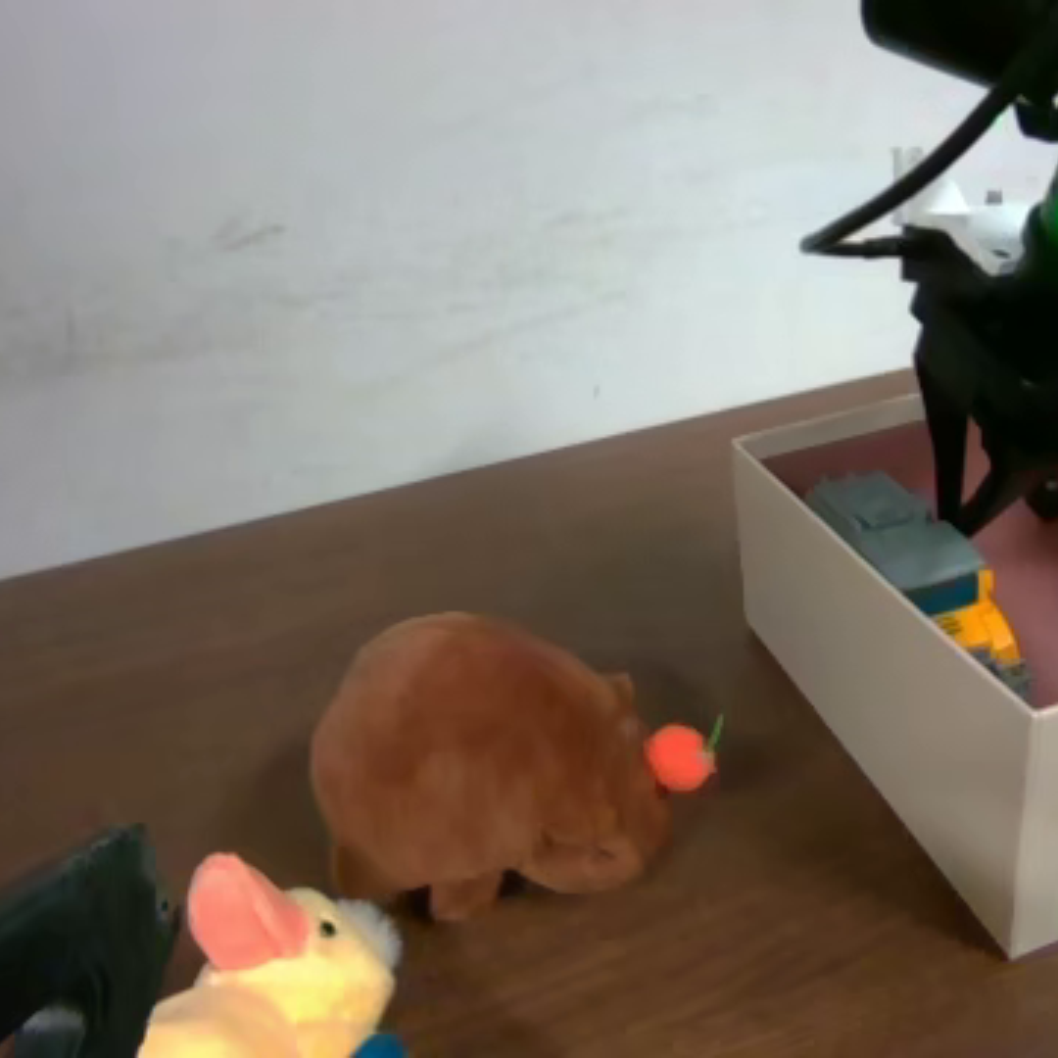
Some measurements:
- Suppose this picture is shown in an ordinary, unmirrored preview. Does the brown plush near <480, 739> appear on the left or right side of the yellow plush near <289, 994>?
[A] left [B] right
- B
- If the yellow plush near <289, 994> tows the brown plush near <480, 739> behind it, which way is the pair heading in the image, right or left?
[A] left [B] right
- A
